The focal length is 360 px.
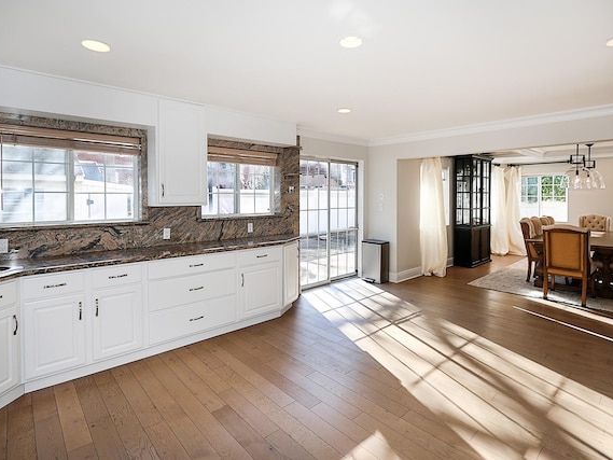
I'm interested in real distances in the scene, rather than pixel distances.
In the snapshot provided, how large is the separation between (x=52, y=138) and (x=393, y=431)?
11.8ft

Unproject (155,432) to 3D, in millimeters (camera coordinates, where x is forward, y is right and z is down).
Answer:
(2264, -929, 1251)

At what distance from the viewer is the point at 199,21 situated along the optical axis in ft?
6.84

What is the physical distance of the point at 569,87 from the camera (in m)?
3.24

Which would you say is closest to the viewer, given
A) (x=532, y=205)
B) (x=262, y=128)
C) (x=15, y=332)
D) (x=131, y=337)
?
(x=15, y=332)

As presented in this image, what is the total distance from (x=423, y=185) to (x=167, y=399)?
18.0ft

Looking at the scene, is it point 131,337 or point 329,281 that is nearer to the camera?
point 131,337

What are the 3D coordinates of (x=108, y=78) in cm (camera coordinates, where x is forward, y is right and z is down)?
(308, -166, -127)

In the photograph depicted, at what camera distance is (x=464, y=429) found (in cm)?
225

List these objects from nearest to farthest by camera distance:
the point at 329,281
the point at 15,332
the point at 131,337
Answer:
the point at 15,332 → the point at 131,337 → the point at 329,281

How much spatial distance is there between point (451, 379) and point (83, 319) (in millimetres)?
2961

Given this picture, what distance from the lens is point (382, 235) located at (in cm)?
627

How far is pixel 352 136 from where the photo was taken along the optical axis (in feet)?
18.9

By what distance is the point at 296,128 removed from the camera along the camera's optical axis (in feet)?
16.3

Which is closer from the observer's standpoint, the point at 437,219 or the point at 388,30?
the point at 388,30

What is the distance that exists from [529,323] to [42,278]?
4.79 meters

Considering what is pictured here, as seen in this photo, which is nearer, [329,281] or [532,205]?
[329,281]

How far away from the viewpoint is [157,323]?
3343mm

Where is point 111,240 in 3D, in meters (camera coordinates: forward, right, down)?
(3.61, -1.91, 0.11)

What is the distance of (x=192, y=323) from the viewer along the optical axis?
3580 millimetres

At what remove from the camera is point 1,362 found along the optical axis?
8.16 ft

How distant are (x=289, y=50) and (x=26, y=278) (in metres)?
2.48

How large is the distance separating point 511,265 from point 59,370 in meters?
7.86
